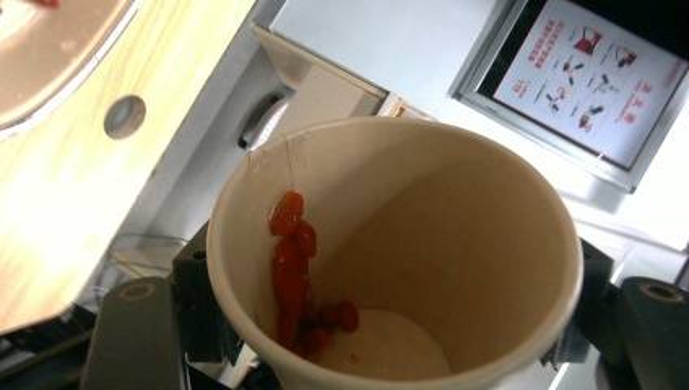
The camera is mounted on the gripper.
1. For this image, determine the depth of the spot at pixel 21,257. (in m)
I'd say 0.328 m.
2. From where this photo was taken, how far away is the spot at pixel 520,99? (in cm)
About 140.0 cm from the camera.
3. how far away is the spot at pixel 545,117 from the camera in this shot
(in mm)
It's 1389 mm away.
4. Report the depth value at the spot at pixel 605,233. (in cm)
Roughly 144.6 cm from the viewpoint.
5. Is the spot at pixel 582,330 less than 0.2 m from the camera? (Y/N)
Y
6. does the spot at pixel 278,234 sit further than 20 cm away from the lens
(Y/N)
N
